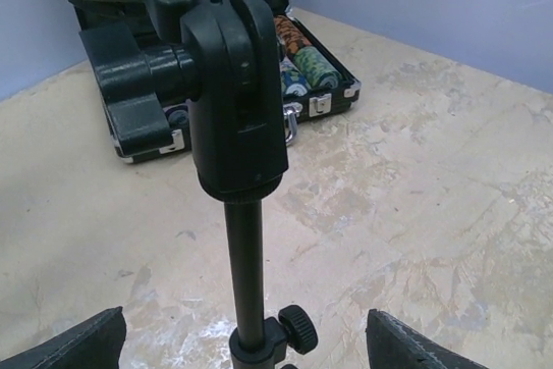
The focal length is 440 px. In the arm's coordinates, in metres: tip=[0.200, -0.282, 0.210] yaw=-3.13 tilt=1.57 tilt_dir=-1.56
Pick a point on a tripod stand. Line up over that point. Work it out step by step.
Tripod stand: pixel (215, 66)
Spot straight below the gripper: (244, 320)
Error right in the picture ≈ 0.000 m
Error up in the picture ≈ 0.003 m
Picture right, in the arm's axes = (cos(yaw), sin(yaw)) = (cos(-3.13), sin(-3.13)) = (-1.000, -0.012)
Picture up, in the arm's axes = (-sin(yaw), cos(yaw)) = (0.012, -1.000)
Move = error right * picture right + error up * picture up = 0.000 * (-1.000, -0.012) + 0.003 * (0.012, -1.000) = (0.000, -0.003) m
Target = tip + move = (0.200, -0.282) + (0.000, -0.003) = (0.200, -0.285) m
Length of the move = sqrt(0.000^2 + (-0.003)^2) = 0.003 m
Lined up to begin with (within 0.02 m)? 0.003 < 0.02, so yes
